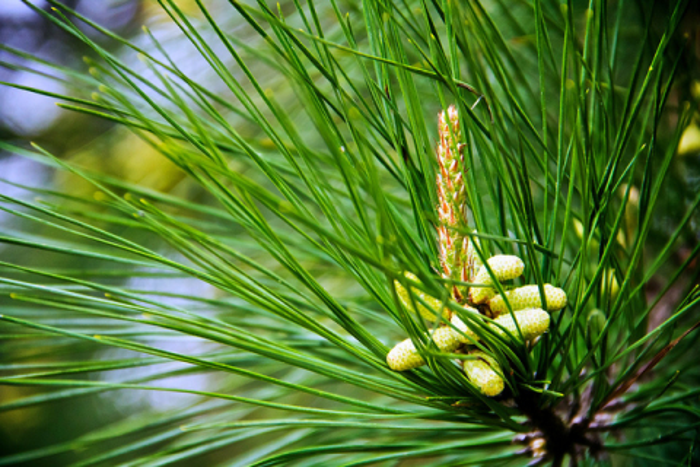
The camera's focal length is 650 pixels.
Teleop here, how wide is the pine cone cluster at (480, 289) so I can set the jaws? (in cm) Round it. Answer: 4 centimeters
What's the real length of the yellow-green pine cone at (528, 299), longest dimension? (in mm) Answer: 18 millimeters
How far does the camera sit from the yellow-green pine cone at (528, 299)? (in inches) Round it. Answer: 6 inches
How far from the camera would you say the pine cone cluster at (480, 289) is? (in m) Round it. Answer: 0.15 meters
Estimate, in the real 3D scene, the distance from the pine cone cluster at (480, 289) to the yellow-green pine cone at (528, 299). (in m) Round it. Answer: 0.01 meters
